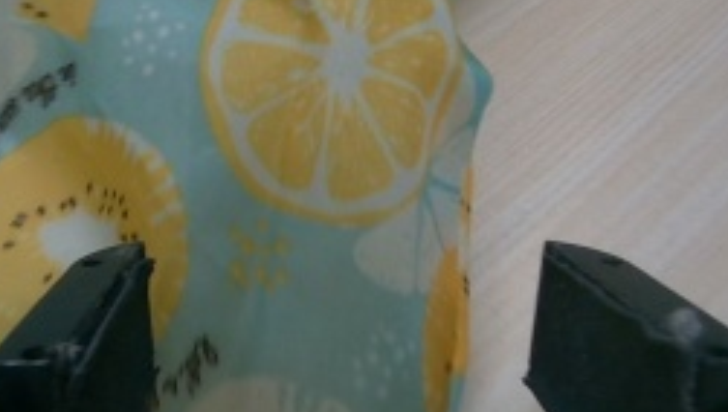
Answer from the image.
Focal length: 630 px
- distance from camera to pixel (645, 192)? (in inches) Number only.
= 7
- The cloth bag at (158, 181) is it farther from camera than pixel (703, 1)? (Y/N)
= N
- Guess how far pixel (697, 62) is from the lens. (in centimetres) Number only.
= 20
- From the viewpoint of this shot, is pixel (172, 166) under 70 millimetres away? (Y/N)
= N
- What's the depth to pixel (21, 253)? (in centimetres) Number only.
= 10
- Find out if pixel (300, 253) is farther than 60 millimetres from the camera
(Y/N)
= Y
